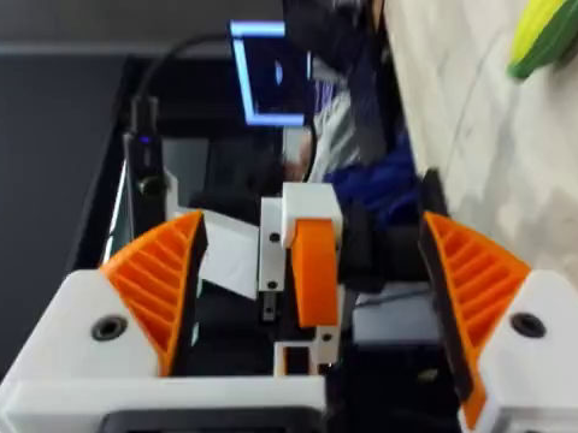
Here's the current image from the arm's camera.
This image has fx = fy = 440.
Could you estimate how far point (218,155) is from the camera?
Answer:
It's roughly 3522 millimetres from the lens.
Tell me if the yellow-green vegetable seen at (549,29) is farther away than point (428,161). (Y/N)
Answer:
N
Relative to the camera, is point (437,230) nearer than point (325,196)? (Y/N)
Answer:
Y
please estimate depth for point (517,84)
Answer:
It's 329 millimetres away.
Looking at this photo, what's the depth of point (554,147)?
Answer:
About 282 millimetres.
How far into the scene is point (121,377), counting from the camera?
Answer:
I'd estimate 104 millimetres.
